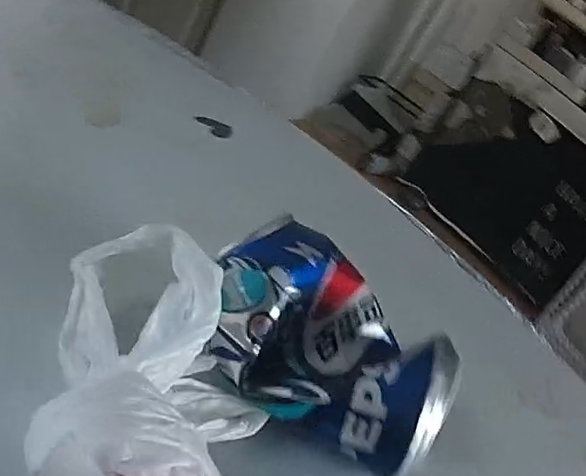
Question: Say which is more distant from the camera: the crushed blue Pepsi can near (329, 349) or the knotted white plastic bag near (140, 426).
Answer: the crushed blue Pepsi can

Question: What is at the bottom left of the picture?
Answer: A white plastic bag

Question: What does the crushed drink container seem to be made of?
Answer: Thin metal, likely aluminum

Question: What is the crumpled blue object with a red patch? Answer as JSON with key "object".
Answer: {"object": "crushed soda can"}

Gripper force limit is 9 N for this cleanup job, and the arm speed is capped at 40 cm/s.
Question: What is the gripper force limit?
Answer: 9 N

